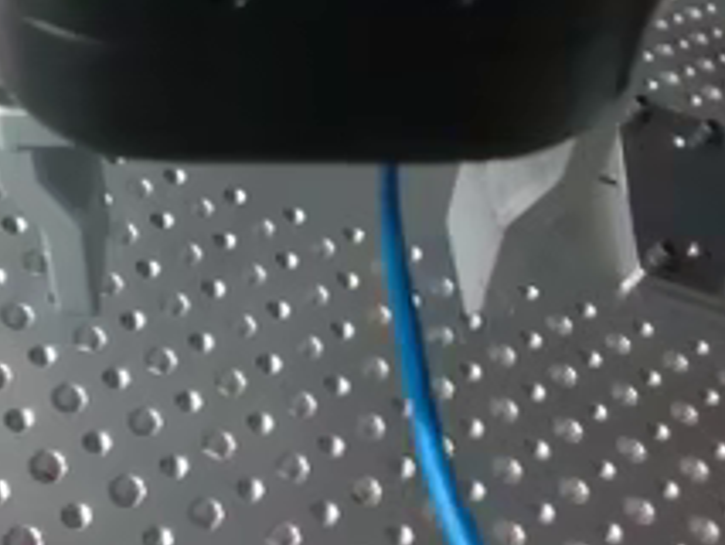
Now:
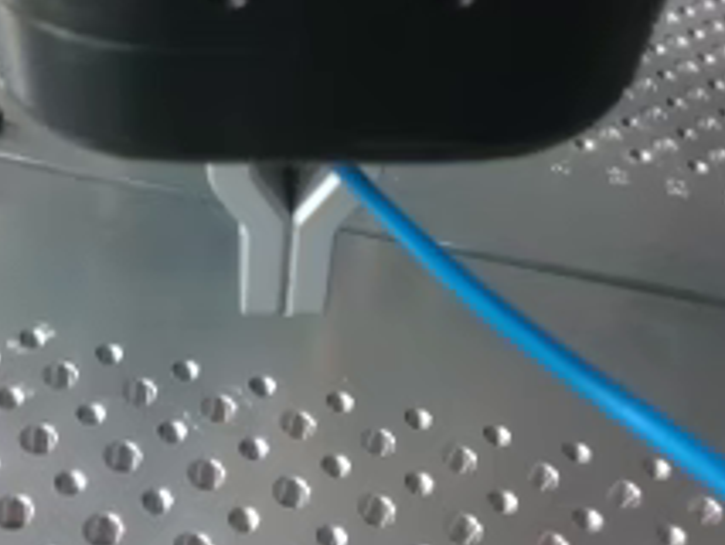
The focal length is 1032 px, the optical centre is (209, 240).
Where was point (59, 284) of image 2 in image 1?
out of view
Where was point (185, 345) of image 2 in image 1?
out of view
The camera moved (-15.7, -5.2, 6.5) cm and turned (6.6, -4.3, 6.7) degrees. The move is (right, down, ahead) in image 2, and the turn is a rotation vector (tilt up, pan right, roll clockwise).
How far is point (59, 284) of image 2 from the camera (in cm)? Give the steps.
In image 1: out of view, so can't triangulate
Depth by eye ≈ 27.9 cm
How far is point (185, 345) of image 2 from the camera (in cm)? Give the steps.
In image 1: out of view, so can't triangulate
Depth by eye ≈ 26.8 cm
